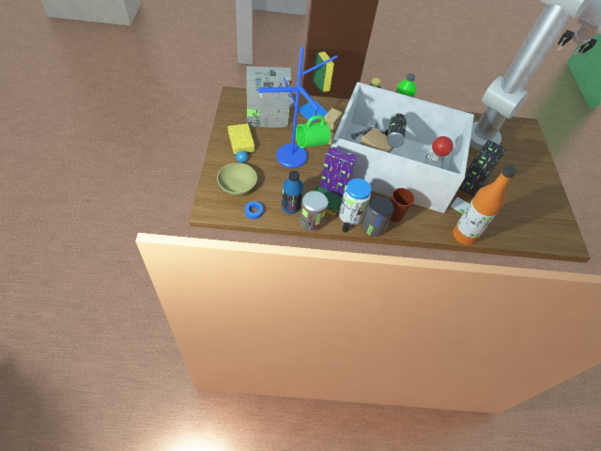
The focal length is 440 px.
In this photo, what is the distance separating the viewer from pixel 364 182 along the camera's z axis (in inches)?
50.26

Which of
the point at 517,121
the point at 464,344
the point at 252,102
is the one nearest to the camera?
the point at 464,344

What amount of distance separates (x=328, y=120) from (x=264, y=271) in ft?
2.62

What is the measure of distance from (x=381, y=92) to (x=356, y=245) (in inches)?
37.47

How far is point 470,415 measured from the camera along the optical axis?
5.971 feet

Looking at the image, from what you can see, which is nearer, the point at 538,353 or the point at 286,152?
the point at 538,353

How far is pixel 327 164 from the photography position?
1.31 meters

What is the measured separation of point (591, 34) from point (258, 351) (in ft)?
5.12

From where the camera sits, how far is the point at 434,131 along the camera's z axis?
1533 mm

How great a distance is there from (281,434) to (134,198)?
1.38 metres

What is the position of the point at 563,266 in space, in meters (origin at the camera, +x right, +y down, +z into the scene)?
(1.374, 0.213, 2.293)

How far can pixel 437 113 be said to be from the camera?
147.4 centimetres

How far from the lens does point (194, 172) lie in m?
2.45

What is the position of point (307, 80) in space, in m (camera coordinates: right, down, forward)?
(0.040, -0.814, 2.467)

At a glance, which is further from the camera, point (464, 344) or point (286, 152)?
point (286, 152)

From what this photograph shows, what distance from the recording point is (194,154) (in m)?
2.52

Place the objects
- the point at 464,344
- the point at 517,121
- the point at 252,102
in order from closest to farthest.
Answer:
the point at 464,344
the point at 252,102
the point at 517,121

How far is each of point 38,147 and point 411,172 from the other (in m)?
2.14

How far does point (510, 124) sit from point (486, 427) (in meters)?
1.22

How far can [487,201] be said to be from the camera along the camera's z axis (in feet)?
3.92

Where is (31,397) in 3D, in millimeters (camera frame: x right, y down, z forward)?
(-1051, 673, 1717)

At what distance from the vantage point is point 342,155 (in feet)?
4.20
